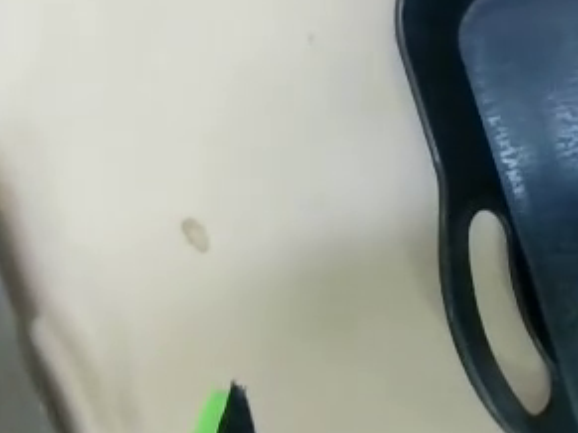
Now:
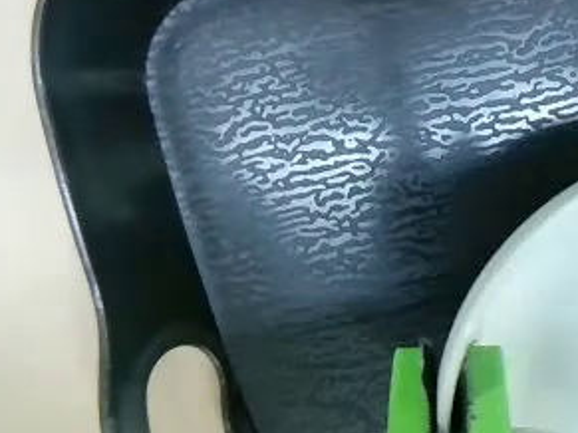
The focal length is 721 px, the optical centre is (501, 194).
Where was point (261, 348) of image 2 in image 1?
[533, 216]
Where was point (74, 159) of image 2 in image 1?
[424, 89]
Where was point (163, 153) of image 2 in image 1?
[472, 91]
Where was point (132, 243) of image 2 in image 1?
[457, 143]
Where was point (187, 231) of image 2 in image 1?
[486, 140]
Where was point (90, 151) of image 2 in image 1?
[432, 85]
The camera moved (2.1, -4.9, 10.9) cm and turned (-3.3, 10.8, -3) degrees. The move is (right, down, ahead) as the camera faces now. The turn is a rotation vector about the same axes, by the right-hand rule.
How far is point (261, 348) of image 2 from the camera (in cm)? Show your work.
In image 1: (533, 216)
Lens distortion: too large to triangulate
Estimated depth ≈ 17.8 cm
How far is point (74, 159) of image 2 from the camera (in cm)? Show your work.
In image 1: (424, 89)
Lens distortion: too large to triangulate
Estimated depth ≈ 14.3 cm
